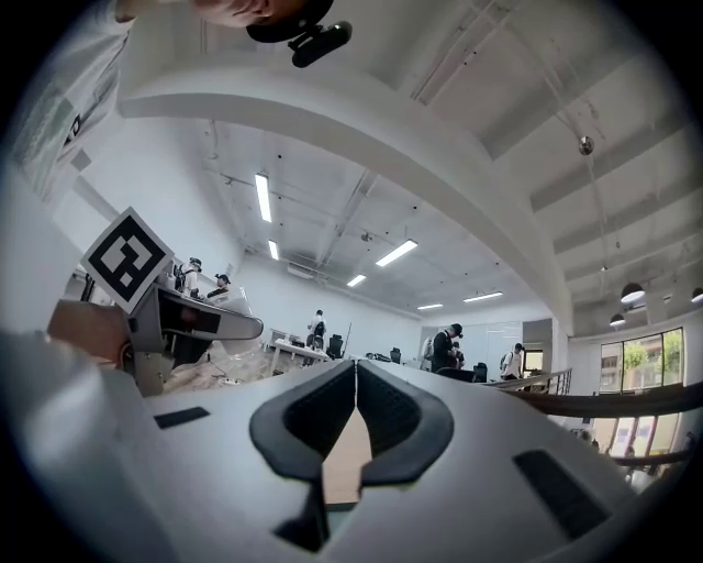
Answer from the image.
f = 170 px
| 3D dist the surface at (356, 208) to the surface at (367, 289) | 3.9 m |
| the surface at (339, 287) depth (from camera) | 6.2 m |
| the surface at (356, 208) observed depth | 3.1 m |
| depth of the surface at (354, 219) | 3.7 m |
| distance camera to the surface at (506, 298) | 4.2 m |
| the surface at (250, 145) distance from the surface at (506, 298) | 7.5 m |
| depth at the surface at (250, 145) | 2.0 m |
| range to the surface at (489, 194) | 1.2 m |
